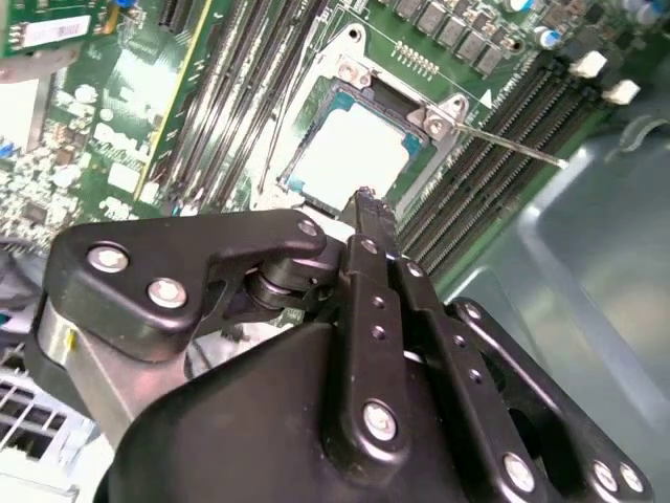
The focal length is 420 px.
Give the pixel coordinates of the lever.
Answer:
[514, 145]

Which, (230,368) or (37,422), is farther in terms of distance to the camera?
(37,422)

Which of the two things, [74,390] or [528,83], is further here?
[528,83]

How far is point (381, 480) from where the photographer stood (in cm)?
6.0

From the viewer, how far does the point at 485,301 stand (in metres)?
0.214

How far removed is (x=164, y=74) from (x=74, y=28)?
0.148 ft

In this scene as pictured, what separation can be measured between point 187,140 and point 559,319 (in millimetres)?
182

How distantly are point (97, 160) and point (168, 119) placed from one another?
66 mm

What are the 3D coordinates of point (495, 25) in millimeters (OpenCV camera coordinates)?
(67, -93, 170)

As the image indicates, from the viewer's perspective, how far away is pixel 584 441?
0.286 ft

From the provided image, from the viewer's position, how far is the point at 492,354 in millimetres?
107

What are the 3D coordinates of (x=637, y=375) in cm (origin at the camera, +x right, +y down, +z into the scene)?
(9.7, 4.0, 13.1)

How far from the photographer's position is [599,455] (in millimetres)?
85

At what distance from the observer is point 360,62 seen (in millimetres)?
178

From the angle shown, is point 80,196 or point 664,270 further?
point 80,196

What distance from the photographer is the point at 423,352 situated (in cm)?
9.5

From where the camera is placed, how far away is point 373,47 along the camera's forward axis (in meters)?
0.176

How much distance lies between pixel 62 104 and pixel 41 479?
195 millimetres
